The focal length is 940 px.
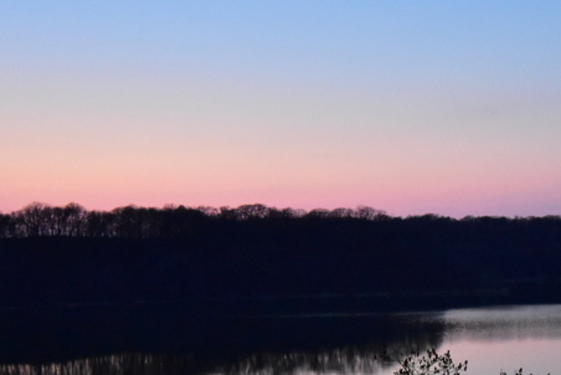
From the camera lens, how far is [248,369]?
4023 centimetres

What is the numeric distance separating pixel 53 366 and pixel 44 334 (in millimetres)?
16697

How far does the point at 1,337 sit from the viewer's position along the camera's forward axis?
195ft

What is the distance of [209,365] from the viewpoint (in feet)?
138

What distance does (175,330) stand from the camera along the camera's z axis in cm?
6053

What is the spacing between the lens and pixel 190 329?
61260mm

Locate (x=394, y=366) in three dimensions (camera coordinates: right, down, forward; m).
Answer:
(4.74, 7.50, 38.80)

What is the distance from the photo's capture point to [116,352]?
49.1 meters

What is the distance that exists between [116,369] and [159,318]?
95.5 feet

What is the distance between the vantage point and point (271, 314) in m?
72.6

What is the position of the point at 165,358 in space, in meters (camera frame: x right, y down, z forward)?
(-5.57, 8.34, 45.85)

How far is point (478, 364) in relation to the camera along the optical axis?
37.5 m

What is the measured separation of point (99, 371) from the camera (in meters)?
42.2

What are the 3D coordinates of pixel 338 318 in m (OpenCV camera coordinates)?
(4.03, 9.15, 65.17)

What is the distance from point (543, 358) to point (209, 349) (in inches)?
678

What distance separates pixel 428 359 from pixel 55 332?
180 ft
